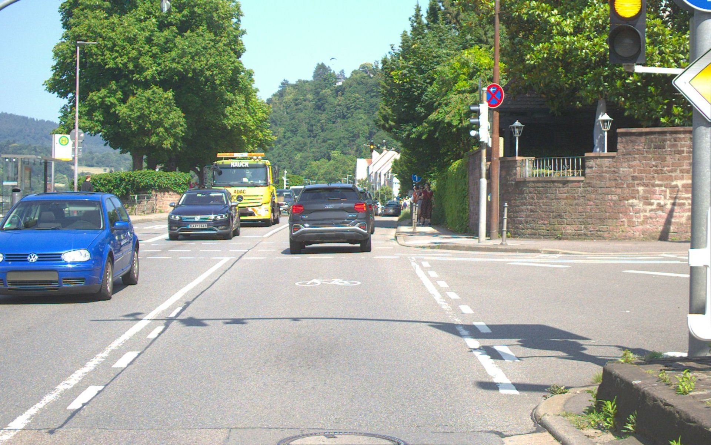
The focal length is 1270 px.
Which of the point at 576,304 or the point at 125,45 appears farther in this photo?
the point at 125,45

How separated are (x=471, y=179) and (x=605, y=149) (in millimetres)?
7599

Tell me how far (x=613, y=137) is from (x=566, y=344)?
75.3 ft

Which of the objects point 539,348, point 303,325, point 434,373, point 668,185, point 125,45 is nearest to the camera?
point 434,373

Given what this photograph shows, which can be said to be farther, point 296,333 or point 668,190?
point 668,190

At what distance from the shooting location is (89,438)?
763 centimetres

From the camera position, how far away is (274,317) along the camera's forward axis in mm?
14276

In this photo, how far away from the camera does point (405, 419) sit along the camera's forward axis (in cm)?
832

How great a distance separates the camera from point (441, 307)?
15.2 m

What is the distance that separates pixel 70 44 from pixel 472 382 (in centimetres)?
7370

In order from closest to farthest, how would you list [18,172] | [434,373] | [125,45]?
[434,373]
[18,172]
[125,45]

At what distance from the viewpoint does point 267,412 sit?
8.57 meters

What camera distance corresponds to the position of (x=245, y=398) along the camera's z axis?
898 cm

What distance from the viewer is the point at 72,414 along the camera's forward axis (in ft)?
27.8

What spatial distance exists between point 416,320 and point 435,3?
42.8 metres

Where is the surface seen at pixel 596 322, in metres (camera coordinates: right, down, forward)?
(2.65, 1.13, 13.82)

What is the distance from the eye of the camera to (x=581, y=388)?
9758 mm

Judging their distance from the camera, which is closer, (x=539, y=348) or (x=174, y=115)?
(x=539, y=348)

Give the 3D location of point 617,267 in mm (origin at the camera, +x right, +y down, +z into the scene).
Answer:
(4351, 811, 20853)

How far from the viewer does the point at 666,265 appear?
21345mm

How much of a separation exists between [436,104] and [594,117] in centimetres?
1211

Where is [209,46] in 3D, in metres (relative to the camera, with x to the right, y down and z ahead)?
(-9.05, -10.70, 79.92)

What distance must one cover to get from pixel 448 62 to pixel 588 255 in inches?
972
